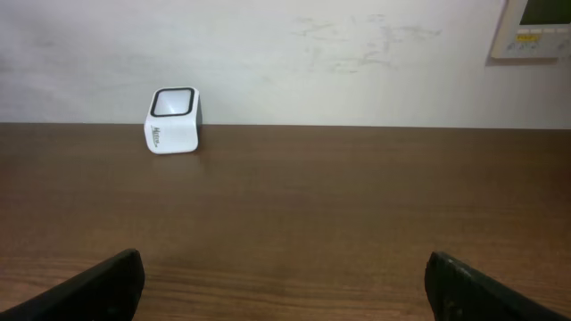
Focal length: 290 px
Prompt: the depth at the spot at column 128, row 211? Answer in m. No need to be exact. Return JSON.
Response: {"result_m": 0.39}

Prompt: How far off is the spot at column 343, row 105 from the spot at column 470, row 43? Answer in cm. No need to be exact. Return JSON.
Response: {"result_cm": 25}

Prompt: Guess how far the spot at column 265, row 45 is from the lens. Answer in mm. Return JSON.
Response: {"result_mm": 551}

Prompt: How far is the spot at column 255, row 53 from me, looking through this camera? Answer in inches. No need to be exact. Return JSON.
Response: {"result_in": 22}

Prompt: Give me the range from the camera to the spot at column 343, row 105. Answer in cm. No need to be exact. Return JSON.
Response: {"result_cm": 60}

